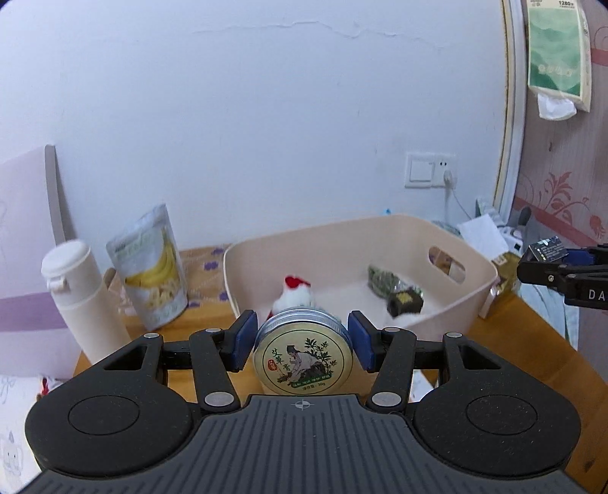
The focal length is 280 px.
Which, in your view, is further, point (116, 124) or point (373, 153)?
point (373, 153)

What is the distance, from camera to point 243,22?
0.392 meters

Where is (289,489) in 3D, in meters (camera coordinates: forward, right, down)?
(0.036, -0.002, 0.041)

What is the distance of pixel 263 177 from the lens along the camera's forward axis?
54.8 cm

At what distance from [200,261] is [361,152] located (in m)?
0.403

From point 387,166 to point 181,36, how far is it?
0.519 metres

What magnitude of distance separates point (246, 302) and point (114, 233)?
1.200 feet

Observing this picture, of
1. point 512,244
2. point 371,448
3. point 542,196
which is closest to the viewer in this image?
point 371,448

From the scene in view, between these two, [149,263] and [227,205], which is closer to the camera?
[149,263]

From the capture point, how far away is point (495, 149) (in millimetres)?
679

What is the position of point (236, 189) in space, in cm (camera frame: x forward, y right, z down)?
(54.3, -13.2, -11.9)

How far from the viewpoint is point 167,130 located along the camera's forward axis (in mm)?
452

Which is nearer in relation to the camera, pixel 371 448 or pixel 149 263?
pixel 371 448

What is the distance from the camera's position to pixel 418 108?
1.844 feet

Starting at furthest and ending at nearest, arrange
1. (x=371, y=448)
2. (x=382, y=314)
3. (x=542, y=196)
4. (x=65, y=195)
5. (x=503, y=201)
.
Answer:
(x=503, y=201)
(x=542, y=196)
(x=65, y=195)
(x=382, y=314)
(x=371, y=448)

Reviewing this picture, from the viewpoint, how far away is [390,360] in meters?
0.080

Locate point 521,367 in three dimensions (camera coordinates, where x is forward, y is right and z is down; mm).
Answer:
(271, 292, 158)

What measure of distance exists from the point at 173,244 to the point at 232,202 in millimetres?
186

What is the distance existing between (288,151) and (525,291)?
53.9 centimetres

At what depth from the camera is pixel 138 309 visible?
1.099ft

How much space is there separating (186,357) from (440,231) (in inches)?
14.54

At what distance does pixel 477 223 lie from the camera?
0.424 meters

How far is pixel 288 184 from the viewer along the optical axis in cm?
57.0
